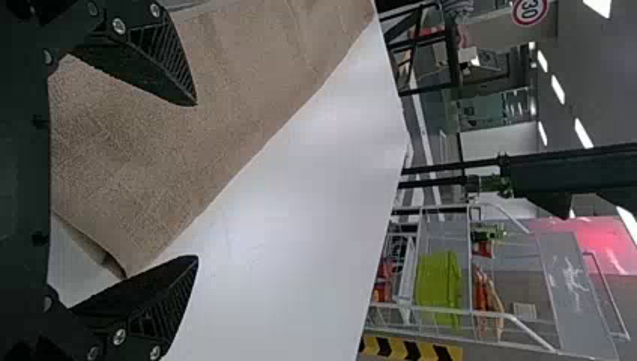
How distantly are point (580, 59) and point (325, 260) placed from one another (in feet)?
23.77

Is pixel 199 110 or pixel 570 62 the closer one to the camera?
pixel 199 110

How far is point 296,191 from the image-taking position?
1.546 ft

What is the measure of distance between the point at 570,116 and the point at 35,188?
8.52 m

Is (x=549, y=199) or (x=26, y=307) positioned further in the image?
(x=549, y=199)

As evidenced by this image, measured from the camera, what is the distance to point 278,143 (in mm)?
445

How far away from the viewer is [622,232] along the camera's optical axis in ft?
7.48

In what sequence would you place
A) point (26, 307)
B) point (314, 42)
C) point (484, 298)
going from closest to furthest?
point (26, 307), point (314, 42), point (484, 298)

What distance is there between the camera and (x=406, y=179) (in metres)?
4.36

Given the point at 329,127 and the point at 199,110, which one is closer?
the point at 199,110

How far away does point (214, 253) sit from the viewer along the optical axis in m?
0.33

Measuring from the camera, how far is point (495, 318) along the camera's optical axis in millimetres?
1432

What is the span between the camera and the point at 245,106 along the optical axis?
1.229 feet

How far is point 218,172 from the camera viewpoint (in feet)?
1.09

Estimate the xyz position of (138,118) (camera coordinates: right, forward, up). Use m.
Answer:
(-0.146, 0.257, 0.048)

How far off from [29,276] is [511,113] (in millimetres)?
11647

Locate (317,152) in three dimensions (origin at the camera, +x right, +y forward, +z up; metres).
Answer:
(-0.010, 0.543, 0.044)

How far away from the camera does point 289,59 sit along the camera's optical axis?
0.47m

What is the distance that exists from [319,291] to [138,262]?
0.30 m

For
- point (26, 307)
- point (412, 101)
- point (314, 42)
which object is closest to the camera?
point (26, 307)

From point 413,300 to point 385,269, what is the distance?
0.24 metres

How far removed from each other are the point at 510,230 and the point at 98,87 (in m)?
2.19

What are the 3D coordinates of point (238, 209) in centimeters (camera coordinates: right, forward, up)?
(-9.5, 36.2, -3.4)
